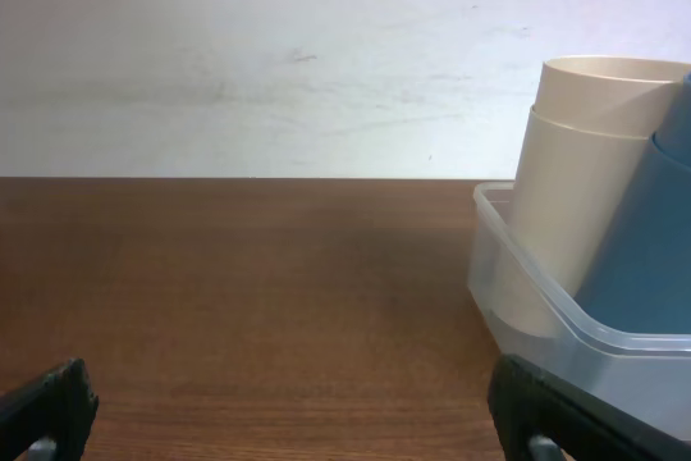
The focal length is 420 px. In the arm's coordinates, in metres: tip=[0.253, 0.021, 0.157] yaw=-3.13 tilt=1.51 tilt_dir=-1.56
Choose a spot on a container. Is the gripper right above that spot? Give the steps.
Container: at (640, 370)
Where the gripper would land: below the picture
Offset right in the picture ≈ 0.179 m
Offset up in the picture ≈ 0.084 m
Picture right, in the arm's axes = (cos(yaw), sin(yaw)) = (cos(-3.13), sin(-3.13)) = (-1.000, -0.012)
Picture up, in the arm's axes = (-sin(yaw), cos(yaw)) = (0.012, -1.000)
Move = offset right × picture right + offset up × picture up = 0.179 × (-1.000, -0.012) + 0.084 × (0.012, -1.000) = (-0.178, -0.086) m
Target = tip + move = (0.253, 0.021) + (-0.178, -0.086) = (0.075, -0.065) m
Distance to move = √((-0.178)² + (-0.086)²) = 0.198 m
Lined up (within 0.02 m)? 0.198 ≥ 0.02, so no
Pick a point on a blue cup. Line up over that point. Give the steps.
Blue cup: at (640, 295)
Where the gripper would land: below the picture
Offset right in the picture ≈ 0.189 m
Offset up in the picture ≈ 0.112 m
Picture right, in the arm's axes = (cos(yaw), sin(yaw)) = (cos(-3.13), sin(-3.13)) = (-1.000, -0.012)
Picture up, in the arm's axes = (-sin(yaw), cos(yaw)) = (0.012, -1.000)
Move = offset right × picture right + offset up × picture up = 0.189 × (-1.000, -0.012) + 0.112 × (0.012, -1.000) = (-0.188, -0.114) m
Target = tip + move = (0.253, 0.021) + (-0.188, -0.114) = (0.065, -0.093) m
Distance to move = √((-0.188)² + (-0.114)²) = 0.220 m
Lined up already (within 0.02 m)? 0.220 ≥ 0.02, so no
